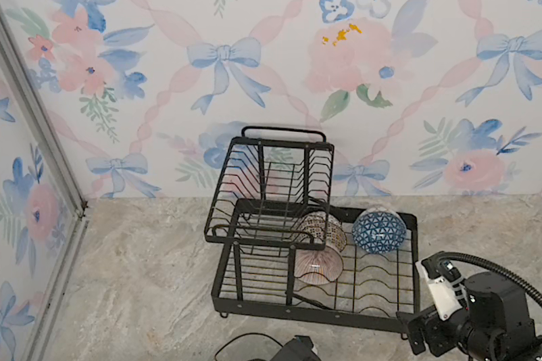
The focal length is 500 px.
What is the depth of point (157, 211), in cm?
121.6
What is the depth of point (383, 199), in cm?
124.2
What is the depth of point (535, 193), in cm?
126.0
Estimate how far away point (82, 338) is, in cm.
99.3
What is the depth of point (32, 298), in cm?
106.7
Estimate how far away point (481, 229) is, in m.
1.191
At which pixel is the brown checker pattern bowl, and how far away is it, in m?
(330, 234), 1.114 m
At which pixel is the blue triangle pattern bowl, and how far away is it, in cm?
(376, 230), 113.3 cm
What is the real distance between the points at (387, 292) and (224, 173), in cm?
41.6
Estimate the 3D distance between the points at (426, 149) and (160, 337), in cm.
71.6
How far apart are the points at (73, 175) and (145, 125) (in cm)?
24.4
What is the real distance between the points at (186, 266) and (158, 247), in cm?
9.2
